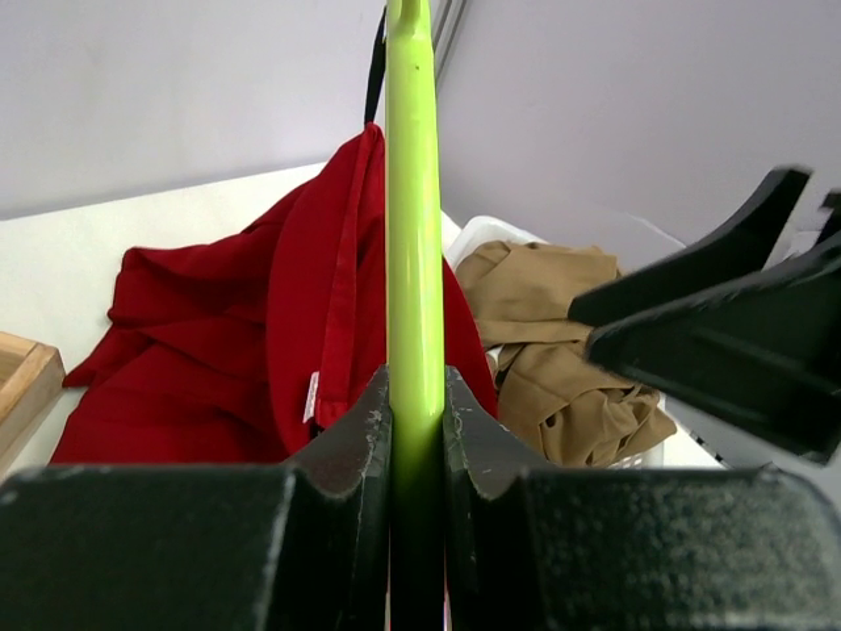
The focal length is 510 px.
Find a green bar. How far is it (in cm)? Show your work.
Location: (413, 193)
Endpoints: (390, 315), (442, 314)
Span in the image = √((442 - 390)² + (315 - 314)²) = 52 px
Physical span ≈ 1.2 cm
Distance = focal length · physical span / span in the image = 510 · 1.2 / 52 = 11.8 cm
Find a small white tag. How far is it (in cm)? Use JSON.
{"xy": [313, 377], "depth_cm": 34.9}
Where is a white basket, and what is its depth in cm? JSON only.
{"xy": [482, 229], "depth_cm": 64.2}
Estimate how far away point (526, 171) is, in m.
0.777
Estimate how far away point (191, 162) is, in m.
0.648
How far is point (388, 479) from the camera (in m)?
0.096
